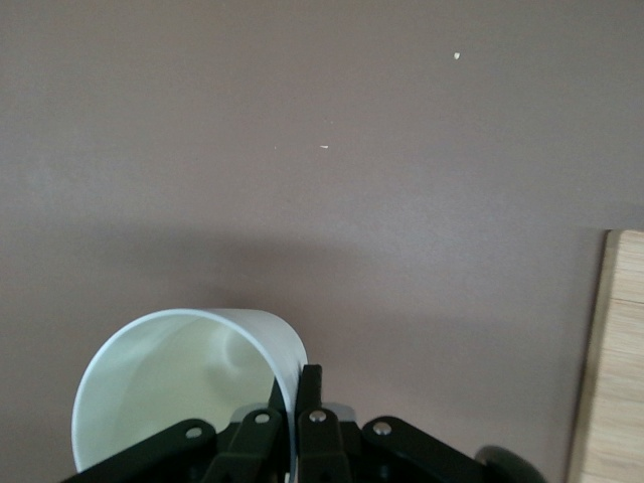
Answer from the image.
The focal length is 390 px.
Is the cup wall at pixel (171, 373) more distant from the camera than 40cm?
no

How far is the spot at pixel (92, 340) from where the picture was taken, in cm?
31.6cm

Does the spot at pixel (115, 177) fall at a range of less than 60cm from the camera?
yes

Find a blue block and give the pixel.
not in frame

